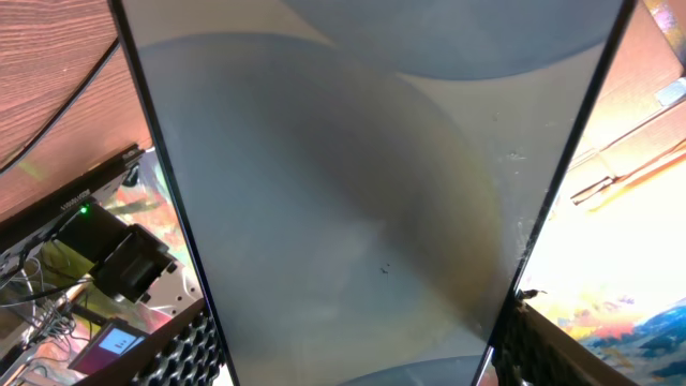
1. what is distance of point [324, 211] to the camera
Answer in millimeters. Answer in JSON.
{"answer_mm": 72}
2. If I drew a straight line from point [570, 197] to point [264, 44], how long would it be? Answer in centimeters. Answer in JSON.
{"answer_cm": 107.4}
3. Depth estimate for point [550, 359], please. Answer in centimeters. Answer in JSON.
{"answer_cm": 7.0}
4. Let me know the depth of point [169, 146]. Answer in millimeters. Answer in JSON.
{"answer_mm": 63}
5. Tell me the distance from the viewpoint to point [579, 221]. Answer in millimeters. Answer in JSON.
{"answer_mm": 955}
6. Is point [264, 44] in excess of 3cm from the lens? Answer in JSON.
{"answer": true}
